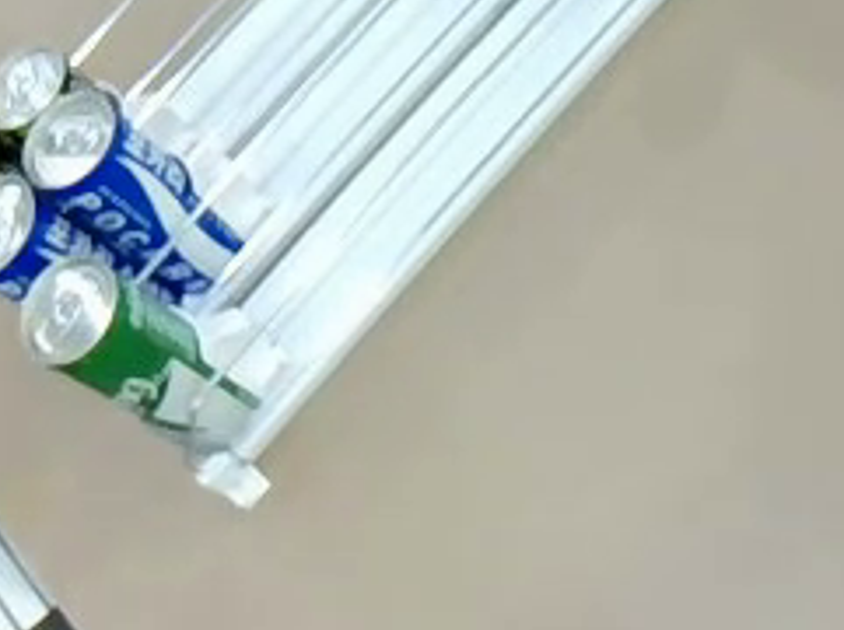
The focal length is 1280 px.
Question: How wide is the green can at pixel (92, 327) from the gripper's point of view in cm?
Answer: 4.9 centimetres

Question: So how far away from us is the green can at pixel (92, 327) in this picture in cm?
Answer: 51.7 centimetres

